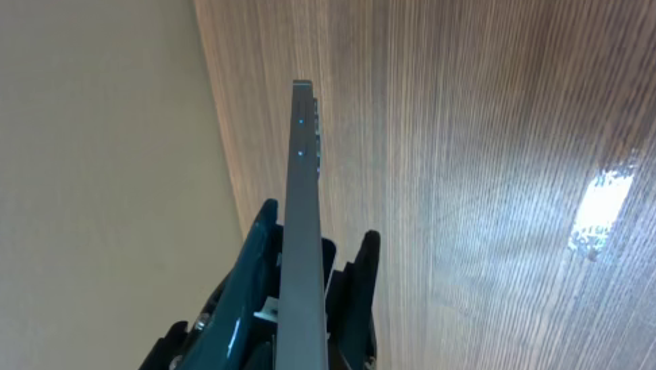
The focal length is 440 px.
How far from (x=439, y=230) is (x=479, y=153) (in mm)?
80

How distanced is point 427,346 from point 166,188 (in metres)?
0.324

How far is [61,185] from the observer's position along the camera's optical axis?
1.295ft

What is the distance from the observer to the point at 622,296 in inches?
10.90

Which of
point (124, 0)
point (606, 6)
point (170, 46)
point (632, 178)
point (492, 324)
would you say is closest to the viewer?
point (606, 6)

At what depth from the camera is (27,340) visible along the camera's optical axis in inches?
16.22

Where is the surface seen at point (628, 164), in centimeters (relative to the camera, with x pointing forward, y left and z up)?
(24.4, -16.0, 1.1)

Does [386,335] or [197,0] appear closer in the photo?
[197,0]

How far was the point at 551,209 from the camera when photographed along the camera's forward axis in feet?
0.932

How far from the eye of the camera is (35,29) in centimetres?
34.4

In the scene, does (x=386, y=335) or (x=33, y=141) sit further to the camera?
(x=386, y=335)

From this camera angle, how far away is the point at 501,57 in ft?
0.867

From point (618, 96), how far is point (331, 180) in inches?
9.42

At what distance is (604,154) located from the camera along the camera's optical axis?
0.249m

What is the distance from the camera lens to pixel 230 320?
0.396 ft

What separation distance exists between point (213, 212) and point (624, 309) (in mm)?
427

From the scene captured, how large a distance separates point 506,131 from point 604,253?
0.093 metres

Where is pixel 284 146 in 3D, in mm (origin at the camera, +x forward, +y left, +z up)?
(447, 45, 39)

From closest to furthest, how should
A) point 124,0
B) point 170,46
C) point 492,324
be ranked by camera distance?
1. point 492,324
2. point 124,0
3. point 170,46

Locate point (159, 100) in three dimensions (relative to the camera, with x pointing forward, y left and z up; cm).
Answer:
(44.6, 17.4, 8.7)

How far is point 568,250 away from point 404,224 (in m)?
0.129

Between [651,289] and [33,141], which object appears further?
[33,141]

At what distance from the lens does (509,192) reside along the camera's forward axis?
299mm
